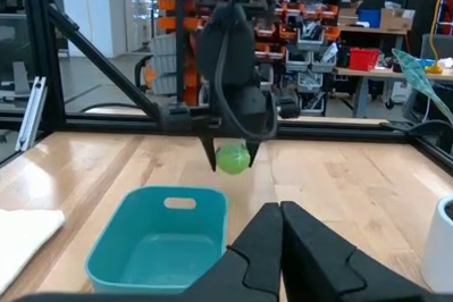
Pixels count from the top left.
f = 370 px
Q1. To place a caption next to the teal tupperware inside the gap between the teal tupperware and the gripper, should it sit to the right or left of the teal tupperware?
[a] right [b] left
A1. [a] right

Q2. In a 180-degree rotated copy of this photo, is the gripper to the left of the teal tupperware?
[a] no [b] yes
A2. [b] yes

